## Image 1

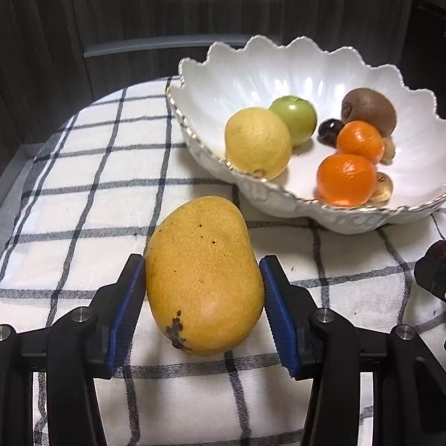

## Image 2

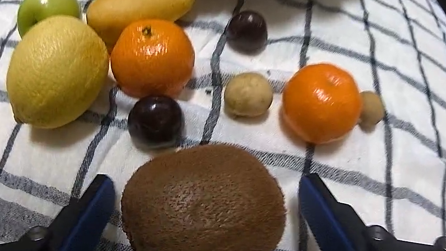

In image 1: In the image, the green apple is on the right.
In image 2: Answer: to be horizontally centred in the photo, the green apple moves right.
